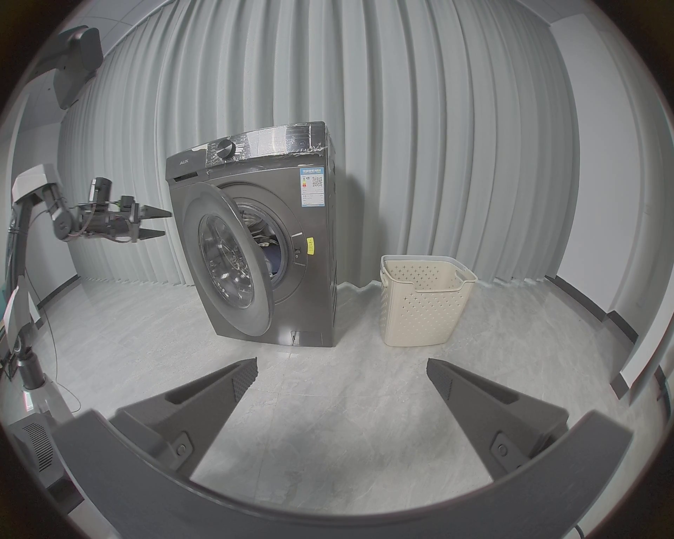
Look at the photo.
How much farther off is point (442, 244) than point (416, 394)?
The gap is 55.1 centimeters.
Less than 30 centimeters from the camera: is that where point (445, 422) is?
no
Can you tell me whether point (336, 401) or point (209, 182) is closer to the camera?
It looks like point (209, 182) is nearer.
What depth would a depth sensor at the camera report for the basket at pixel (421, 299)?
That's 64.6 centimeters.
Point (288, 430) — depth?
It's 45.8 centimeters away.
Depth reading at point (400, 416)?
It's 49.1 centimeters away.
How far apart, point to point, are point (288, 430) and the basket at pixel (421, 299)?
roughly 65.0 centimeters
